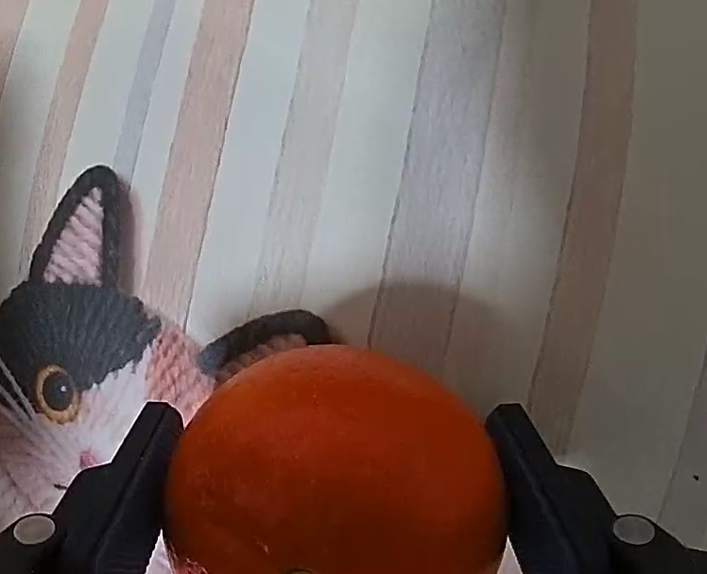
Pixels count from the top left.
Say the depth of the surface at (464, 222). In millimetres, please.
126

Say the depth of the surface at (23, 26). In millimetres, please.
148

Say the depth of the surface at (328, 485). In millimetres, please.
81

Say the depth of the surface at (366, 523). In millimetres, please.
80

Say the depth of the surface at (411, 108). In millimetres, please.
127

